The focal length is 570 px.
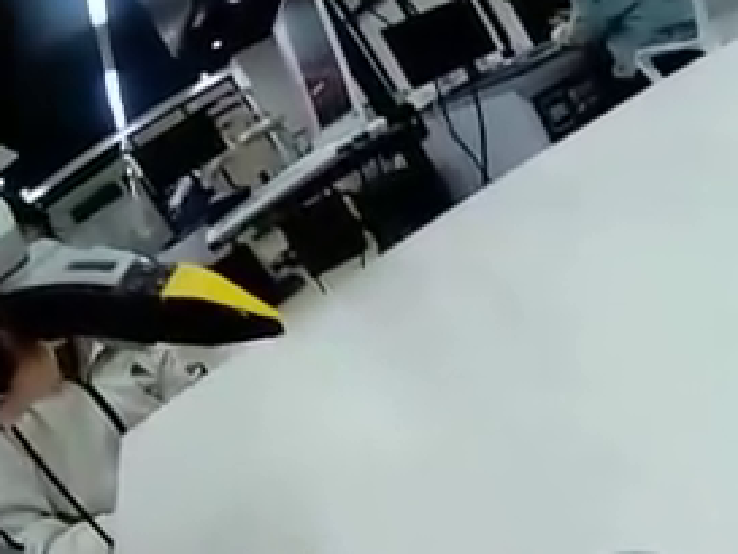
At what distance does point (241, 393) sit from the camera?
446 mm

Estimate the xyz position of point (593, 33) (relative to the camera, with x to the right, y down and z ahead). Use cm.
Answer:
(81.2, -89.8, 183.0)

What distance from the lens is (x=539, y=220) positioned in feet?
1.51

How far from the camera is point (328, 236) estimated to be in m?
3.41

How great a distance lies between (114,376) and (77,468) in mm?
168

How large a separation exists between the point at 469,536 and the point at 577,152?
19.70 inches

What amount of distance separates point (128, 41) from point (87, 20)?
0.54m

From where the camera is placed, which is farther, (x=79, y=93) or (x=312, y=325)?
(x=79, y=93)

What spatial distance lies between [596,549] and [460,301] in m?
0.25

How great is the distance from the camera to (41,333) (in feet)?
0.71

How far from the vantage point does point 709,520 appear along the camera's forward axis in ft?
0.46

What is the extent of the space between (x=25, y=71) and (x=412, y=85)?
2823 millimetres

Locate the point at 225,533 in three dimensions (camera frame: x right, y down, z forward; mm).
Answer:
(-72, 131, 265)

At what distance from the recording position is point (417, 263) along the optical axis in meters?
0.51

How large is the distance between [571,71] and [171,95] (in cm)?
389.2

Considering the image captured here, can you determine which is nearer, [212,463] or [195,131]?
[212,463]

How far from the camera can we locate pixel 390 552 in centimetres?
20.1

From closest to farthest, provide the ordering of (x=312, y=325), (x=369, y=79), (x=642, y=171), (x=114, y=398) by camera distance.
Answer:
(x=642, y=171), (x=312, y=325), (x=369, y=79), (x=114, y=398)

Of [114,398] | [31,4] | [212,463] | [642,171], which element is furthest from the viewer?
[31,4]

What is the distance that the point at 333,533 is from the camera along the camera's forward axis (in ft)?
0.75

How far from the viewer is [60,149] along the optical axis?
4635mm

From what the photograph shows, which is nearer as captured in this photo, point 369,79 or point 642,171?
point 642,171

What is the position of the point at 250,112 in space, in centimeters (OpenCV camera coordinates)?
(-98.0, -144.3, 473.1)
